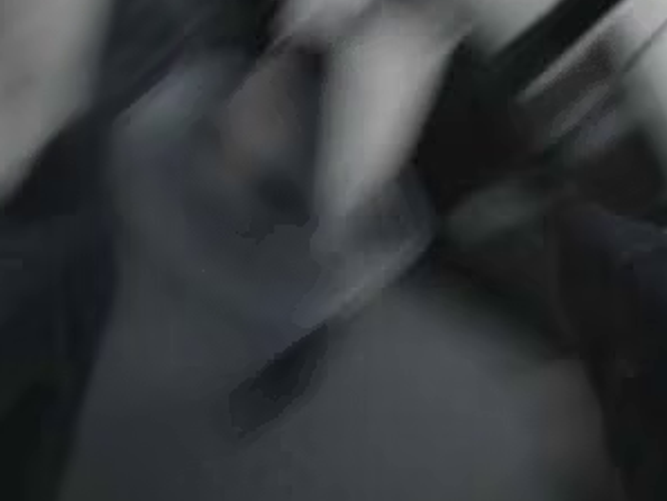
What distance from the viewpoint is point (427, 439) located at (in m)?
0.500

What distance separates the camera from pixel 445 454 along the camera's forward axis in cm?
49.9

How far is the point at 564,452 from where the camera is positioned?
554 mm

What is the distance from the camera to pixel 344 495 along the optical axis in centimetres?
44.7

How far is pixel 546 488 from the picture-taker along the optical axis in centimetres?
52.5
